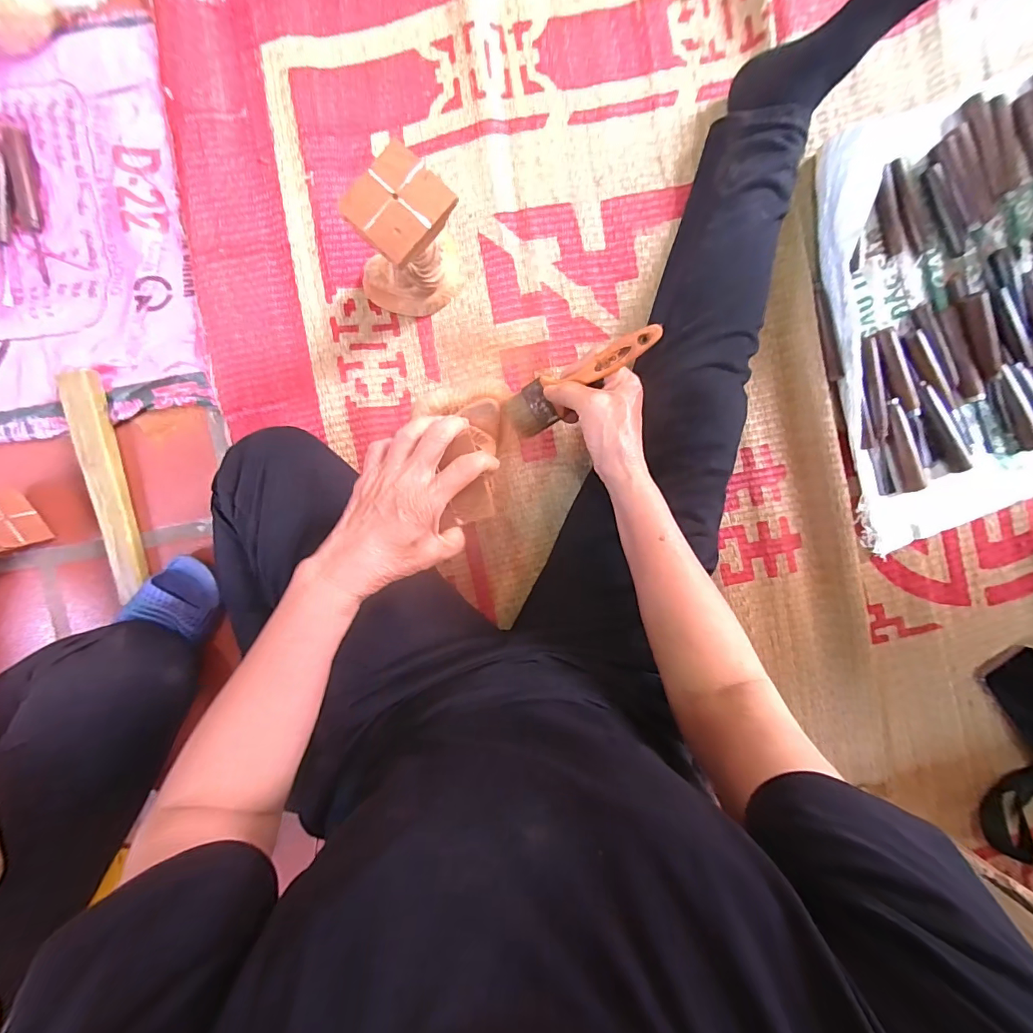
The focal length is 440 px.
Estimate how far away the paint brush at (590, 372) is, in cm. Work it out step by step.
Opposite edges: (508, 423), (663, 333)
Physical size across the view: about 17.0 cm
Size in the image = sqrt((663 - 508)^2 + (423 - 333)^2) = 179 px
Distance from the camera = focal length * physical size / size in the image = 440 * 17.0 / 179 = 41.8 cm
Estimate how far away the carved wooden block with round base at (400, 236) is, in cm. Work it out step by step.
Opposite edges: (386, 145), (436, 312)
Physical size across the view: about 17.9 cm
Size in the image = sqrt((436 - 386)^2 + (312 - 145)^2) = 174 px
Distance from the camera = focal length * physical size / size in the image = 440 * 17.9 / 174 = 45.3 cm
